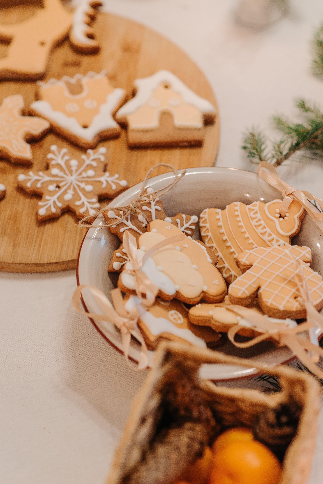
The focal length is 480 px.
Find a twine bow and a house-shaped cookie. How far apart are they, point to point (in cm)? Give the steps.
Twine bow: at (137, 201), depth: about 34.0 cm
House-shaped cookie: at (164, 112), depth: about 44.5 cm
Offset in the image plane: about 9.3 cm
Depth offset = 44.5 - 34.0 = 10.5 cm
Distance = sqrt(offset in the image plane^2 + depth offset^2) = sqrt(9.3^2 + 10.5^2) = 14.0 cm
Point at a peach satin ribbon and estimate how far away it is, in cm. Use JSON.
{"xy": [117, 319], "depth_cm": 29.4}
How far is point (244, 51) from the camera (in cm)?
54.9
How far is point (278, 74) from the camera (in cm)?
52.6
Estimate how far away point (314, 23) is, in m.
0.575
